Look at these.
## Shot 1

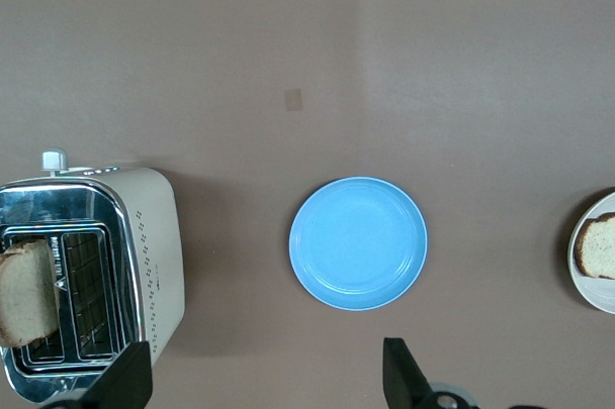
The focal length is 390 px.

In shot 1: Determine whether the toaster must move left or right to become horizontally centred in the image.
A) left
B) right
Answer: B
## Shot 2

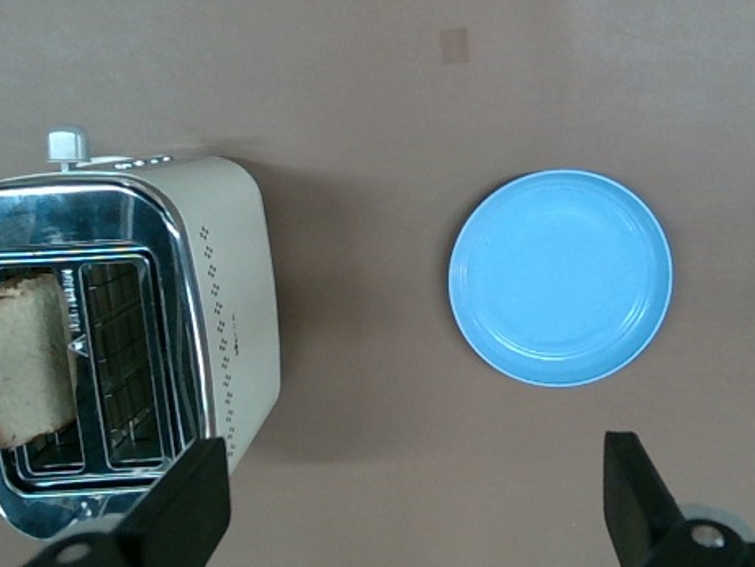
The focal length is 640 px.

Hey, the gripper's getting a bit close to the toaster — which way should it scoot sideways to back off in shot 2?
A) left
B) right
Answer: B
